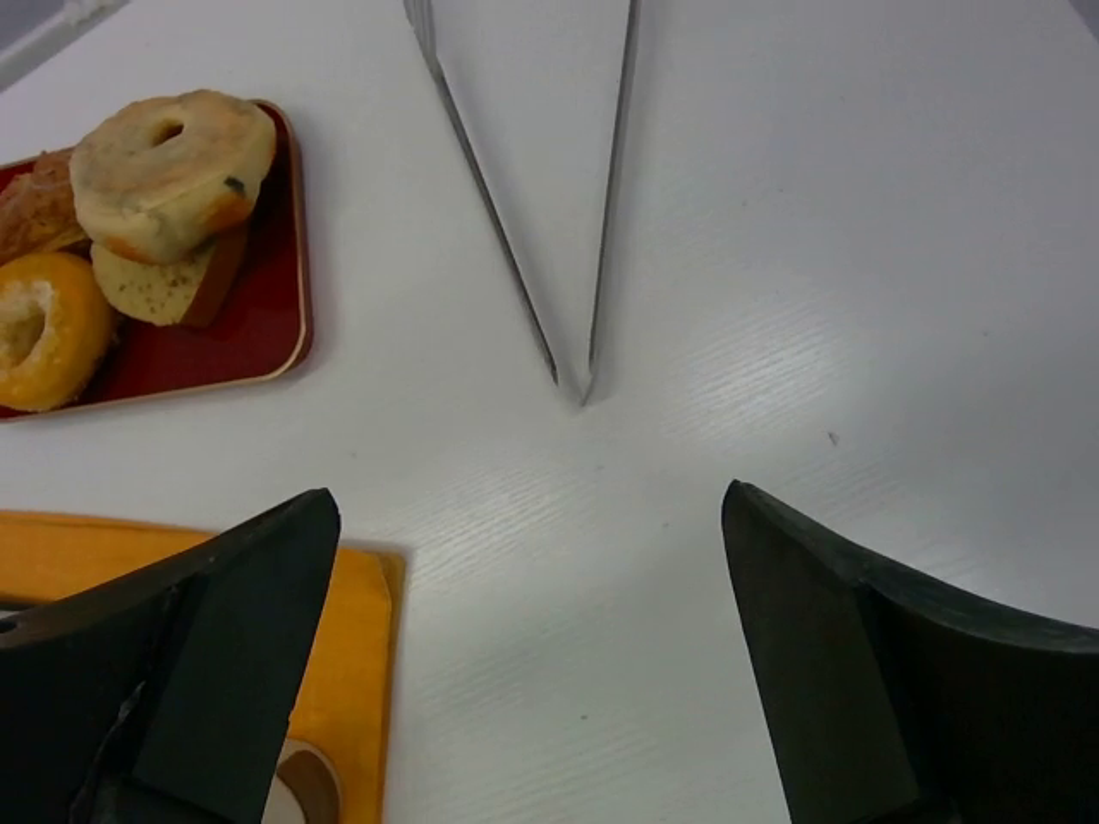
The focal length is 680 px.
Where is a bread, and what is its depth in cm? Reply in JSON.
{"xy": [181, 292], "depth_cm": 38.3}
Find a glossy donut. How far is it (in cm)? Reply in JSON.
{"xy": [55, 313], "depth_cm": 38.7}
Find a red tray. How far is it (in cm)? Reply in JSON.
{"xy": [258, 339], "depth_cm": 38.8}
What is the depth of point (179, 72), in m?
0.429
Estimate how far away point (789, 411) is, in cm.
32.8
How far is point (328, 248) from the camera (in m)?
0.392
